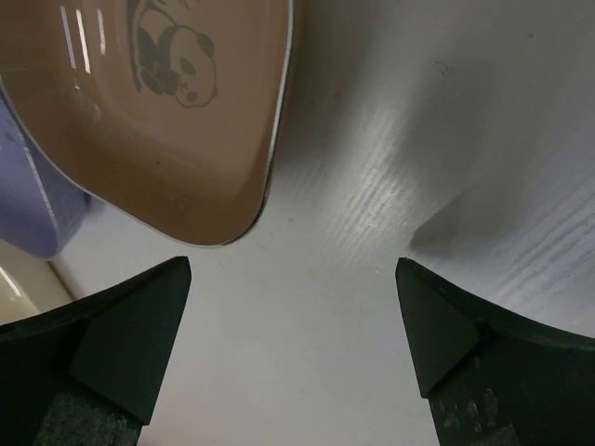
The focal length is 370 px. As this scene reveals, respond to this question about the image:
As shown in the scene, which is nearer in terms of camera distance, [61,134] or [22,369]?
[22,369]

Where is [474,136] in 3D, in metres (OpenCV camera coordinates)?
(0.056, -0.028, 0.120)

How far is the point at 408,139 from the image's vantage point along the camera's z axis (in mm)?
130

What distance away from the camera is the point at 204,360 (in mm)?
289

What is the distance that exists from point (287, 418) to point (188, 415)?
5.66 inches

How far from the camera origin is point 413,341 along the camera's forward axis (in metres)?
0.128

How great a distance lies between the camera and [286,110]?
0.475ft

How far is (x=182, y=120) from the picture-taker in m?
0.165

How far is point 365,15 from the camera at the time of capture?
0.115 m

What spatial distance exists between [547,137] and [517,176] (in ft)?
0.048

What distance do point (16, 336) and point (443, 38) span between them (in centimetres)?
13.1

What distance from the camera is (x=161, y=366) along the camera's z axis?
123mm

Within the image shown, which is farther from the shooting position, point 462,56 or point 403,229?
point 403,229

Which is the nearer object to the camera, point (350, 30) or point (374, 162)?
point (350, 30)

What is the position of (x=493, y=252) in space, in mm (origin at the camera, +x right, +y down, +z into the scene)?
(71, 12, 137)

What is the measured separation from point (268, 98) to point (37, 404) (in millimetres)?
114

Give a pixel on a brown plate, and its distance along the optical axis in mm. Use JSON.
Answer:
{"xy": [139, 122], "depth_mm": 177}

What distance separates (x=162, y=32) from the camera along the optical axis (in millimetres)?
149
